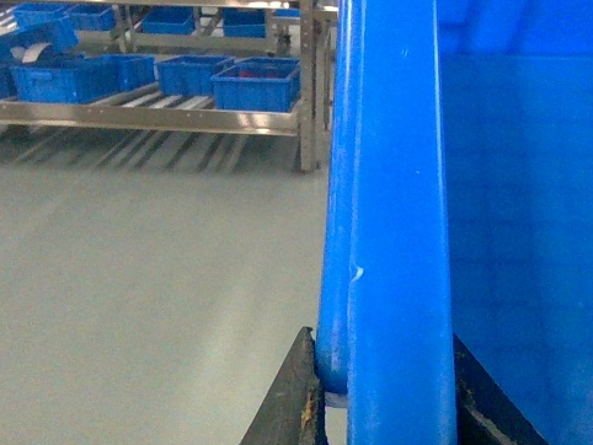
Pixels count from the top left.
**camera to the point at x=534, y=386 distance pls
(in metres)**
0.211

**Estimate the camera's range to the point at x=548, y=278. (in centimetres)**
23.1

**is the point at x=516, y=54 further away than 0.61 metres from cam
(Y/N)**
N

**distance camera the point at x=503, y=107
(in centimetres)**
26.9

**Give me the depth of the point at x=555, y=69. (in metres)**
0.272

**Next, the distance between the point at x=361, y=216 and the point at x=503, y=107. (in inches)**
8.9

